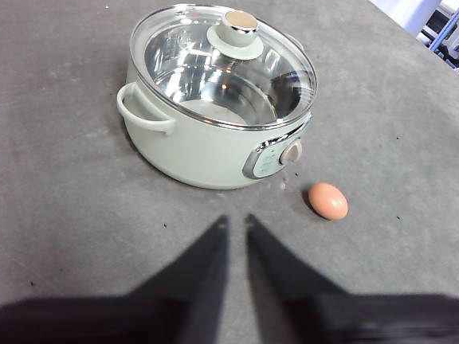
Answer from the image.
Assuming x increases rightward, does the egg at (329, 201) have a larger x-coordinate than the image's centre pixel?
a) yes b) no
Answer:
a
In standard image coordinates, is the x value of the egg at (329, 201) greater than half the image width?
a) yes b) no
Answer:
a
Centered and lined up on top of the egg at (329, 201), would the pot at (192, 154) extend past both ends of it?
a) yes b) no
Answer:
a
